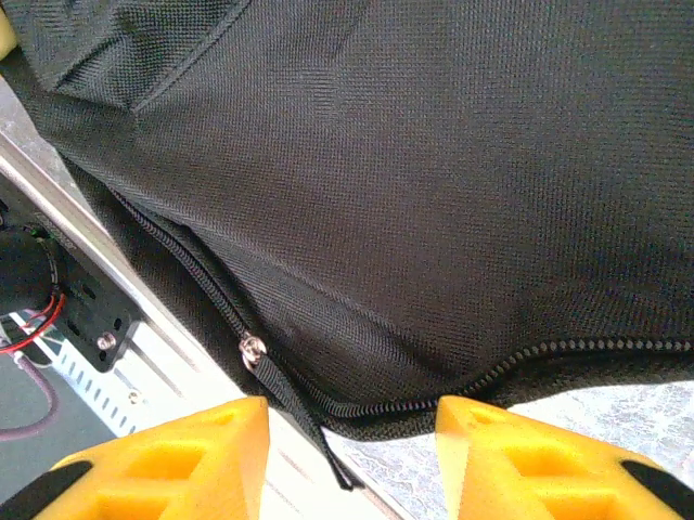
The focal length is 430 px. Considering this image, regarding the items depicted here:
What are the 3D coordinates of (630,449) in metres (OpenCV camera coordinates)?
(0.137, 0.095, 0.207)

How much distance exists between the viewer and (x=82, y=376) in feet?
1.17

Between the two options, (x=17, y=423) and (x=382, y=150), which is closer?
(x=382, y=150)

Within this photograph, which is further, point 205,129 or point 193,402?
point 193,402

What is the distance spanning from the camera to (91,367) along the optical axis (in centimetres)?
35.0

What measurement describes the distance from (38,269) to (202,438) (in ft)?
1.05

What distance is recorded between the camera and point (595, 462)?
0.207 feet

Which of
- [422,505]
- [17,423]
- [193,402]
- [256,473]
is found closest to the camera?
[256,473]

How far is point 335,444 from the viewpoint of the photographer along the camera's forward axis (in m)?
0.27

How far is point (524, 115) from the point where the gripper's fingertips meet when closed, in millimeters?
88

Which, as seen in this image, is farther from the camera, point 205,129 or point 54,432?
point 54,432

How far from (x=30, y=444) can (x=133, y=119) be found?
0.41 meters

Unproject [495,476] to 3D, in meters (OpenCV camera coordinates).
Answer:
(0.021, 0.031, 0.060)

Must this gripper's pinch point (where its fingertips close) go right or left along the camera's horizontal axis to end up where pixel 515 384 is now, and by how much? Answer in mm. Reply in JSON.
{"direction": "right", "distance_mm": 44}

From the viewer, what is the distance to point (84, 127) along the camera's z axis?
15.7 cm

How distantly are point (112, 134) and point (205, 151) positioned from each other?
0.04 meters

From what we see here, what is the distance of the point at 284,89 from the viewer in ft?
0.45

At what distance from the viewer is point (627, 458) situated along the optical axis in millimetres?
64

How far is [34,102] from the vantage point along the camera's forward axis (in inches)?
6.16

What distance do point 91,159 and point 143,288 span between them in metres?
0.18

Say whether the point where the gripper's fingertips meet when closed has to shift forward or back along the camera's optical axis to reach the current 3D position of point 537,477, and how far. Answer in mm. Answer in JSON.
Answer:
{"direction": "back", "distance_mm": 33}

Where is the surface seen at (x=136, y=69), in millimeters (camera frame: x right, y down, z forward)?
(-74, -64, 144)

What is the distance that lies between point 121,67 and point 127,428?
0.31 meters

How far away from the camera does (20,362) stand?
1.236 ft

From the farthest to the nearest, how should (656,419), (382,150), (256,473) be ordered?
(656,419), (382,150), (256,473)

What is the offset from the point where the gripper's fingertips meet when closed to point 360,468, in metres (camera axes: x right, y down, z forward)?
(0.005, 0.100, 0.174)

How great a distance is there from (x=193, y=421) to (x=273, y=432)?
0.752ft
